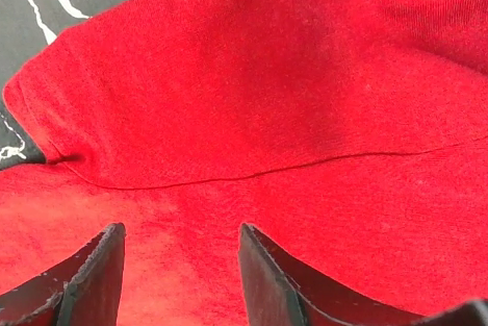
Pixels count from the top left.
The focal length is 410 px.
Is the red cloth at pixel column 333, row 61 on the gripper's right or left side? right
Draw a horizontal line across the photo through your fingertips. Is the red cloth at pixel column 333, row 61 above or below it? above
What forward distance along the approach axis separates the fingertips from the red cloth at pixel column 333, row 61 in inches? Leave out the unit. 2.1
